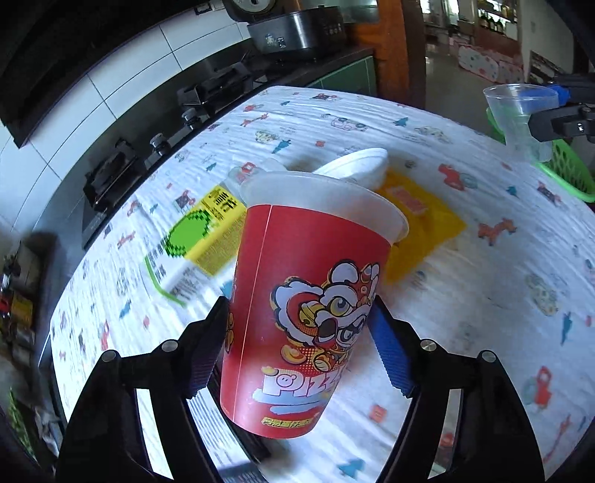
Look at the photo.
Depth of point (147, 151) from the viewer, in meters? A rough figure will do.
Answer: 0.50 meters
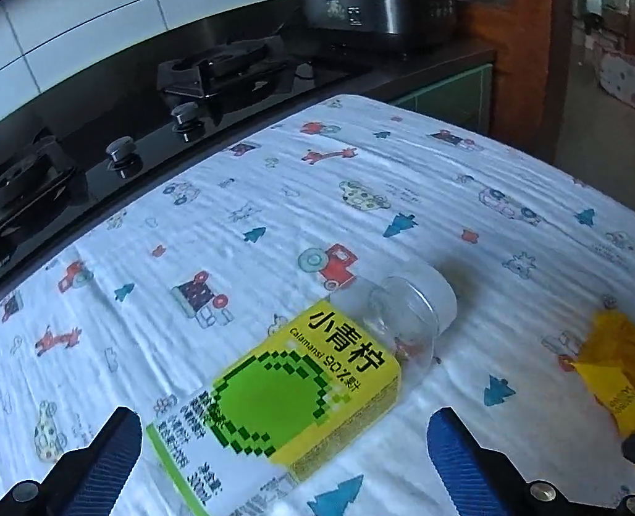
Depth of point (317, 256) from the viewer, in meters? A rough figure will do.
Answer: 0.26 meters
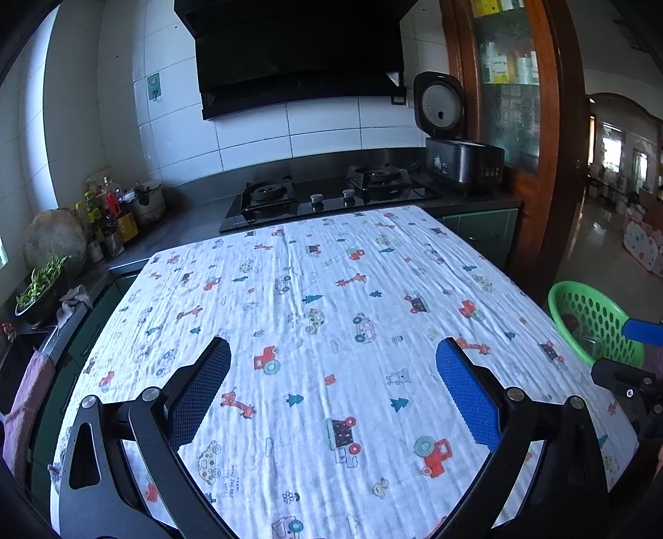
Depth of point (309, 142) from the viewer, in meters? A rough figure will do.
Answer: 1.05 meters
